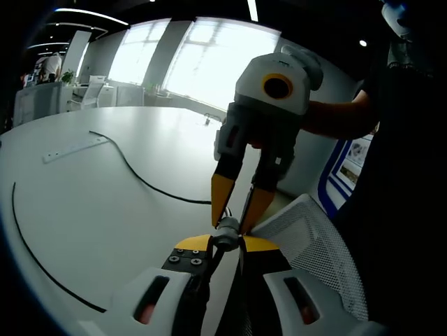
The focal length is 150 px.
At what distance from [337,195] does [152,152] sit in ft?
6.158

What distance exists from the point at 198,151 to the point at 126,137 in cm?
34.6

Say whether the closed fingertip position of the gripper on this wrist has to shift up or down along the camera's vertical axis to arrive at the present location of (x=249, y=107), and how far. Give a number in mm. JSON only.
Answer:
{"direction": "up", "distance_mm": 125}

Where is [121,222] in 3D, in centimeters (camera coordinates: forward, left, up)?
(22.1, 20.2, -10.1)

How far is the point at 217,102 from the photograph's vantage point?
2.396 metres

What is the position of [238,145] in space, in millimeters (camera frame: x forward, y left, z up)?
(147, -13, 24)

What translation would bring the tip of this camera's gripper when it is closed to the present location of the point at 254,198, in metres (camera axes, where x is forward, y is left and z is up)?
(0.019, -0.023, 0.032)

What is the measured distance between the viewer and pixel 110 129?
1.721ft

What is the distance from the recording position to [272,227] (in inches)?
12.28

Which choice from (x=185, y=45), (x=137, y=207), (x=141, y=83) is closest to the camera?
(x=137, y=207)

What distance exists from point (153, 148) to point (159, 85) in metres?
2.871

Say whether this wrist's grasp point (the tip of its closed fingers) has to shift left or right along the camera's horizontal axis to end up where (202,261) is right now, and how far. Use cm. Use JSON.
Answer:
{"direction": "left", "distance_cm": 1.7}

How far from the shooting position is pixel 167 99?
2354 millimetres

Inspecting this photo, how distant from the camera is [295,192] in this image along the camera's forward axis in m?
2.319

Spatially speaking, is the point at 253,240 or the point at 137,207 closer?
the point at 253,240

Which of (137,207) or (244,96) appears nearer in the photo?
(244,96)

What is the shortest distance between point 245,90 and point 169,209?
29.1cm

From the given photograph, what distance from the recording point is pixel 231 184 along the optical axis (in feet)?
0.446

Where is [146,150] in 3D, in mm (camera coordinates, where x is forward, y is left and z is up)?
(503, 305, 75)

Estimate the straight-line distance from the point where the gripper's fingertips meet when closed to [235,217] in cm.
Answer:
26.9

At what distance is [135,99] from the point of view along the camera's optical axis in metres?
1.491

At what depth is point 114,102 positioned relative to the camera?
246.7 cm

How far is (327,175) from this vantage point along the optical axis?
5.633 feet

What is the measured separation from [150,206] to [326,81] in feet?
8.502

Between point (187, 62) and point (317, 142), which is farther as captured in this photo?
point (187, 62)

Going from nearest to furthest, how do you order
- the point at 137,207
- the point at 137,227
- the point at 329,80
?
the point at 137,227
the point at 137,207
the point at 329,80

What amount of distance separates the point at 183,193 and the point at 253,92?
1.067 feet
